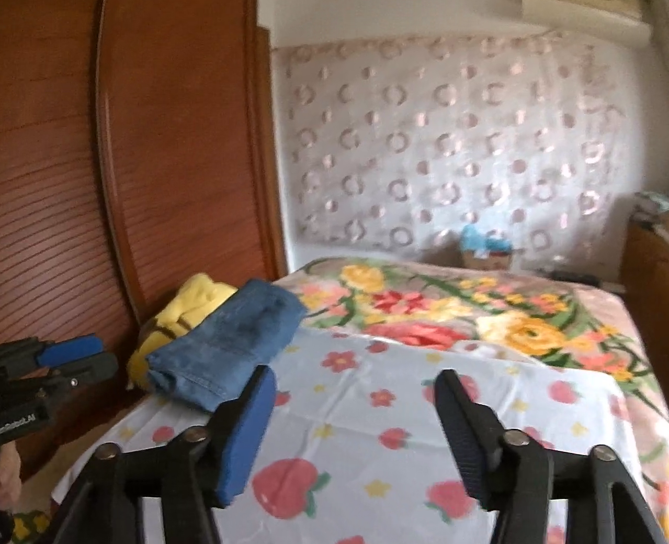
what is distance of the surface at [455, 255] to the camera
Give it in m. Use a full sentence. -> The surface at [455, 255] lies at roughly 2.03 m from the camera.
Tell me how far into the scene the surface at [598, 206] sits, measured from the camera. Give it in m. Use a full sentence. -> By my estimate, the surface at [598, 206] is 1.46 m from the camera.
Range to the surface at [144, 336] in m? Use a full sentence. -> The camera sees the surface at [144, 336] at a depth of 0.66 m.
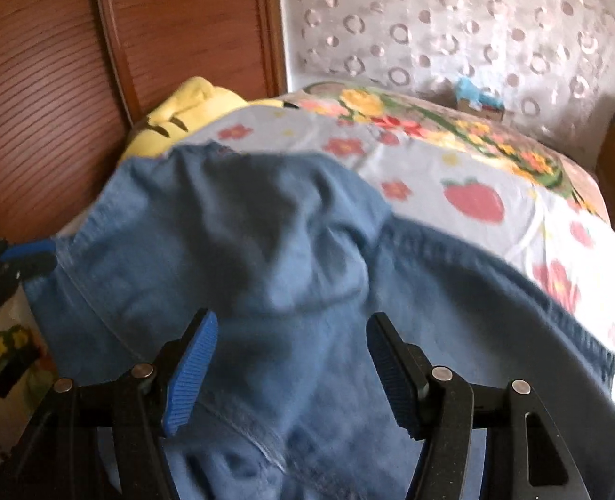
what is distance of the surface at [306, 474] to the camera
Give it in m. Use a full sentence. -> The surface at [306, 474] lies at roughly 0.13 m from the camera.
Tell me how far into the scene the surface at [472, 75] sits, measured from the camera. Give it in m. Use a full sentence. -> By my estimate, the surface at [472, 75] is 1.39 m from the camera.
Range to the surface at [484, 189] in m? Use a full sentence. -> The camera sees the surface at [484, 189] at a depth of 0.29 m.
